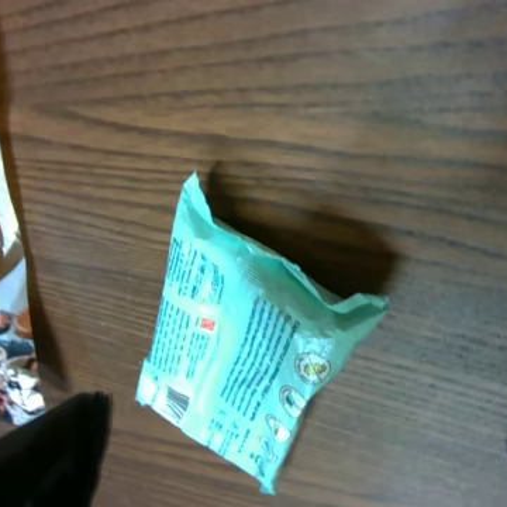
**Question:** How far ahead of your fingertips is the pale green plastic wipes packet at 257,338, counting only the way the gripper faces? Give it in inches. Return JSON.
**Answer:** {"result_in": 2.4}

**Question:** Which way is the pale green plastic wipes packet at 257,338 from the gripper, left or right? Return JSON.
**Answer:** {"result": "left"}

